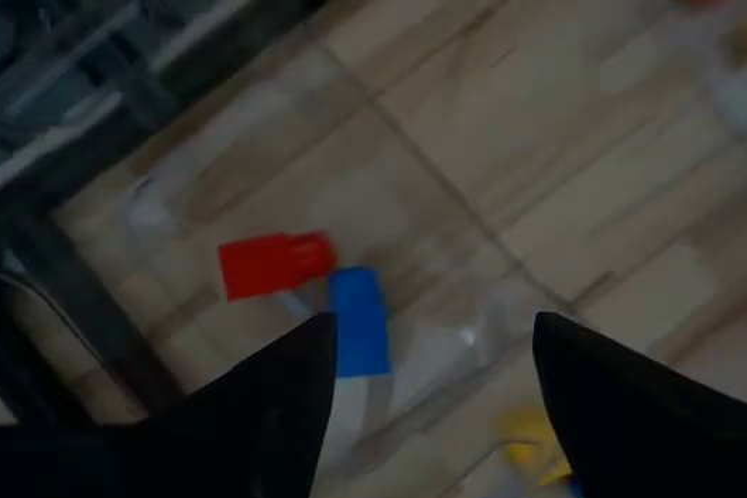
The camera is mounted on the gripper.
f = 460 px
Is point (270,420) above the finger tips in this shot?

No.

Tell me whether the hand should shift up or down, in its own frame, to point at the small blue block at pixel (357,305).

For pointing at the small blue block at pixel (357,305), the required vertical shift in the gripper's frame is down.

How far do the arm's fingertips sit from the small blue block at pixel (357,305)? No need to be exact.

The small blue block at pixel (357,305) is 0.14 m away.

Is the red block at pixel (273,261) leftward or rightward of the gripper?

The answer is left.

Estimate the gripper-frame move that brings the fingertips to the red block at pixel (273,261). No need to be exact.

Measured from the fingertips in the end effector's frame, the red block at pixel (273,261) lies 0.08 m to the left, 0.03 m down and 0.13 m forward.

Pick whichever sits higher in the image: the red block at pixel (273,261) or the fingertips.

The red block at pixel (273,261) is higher in the image.

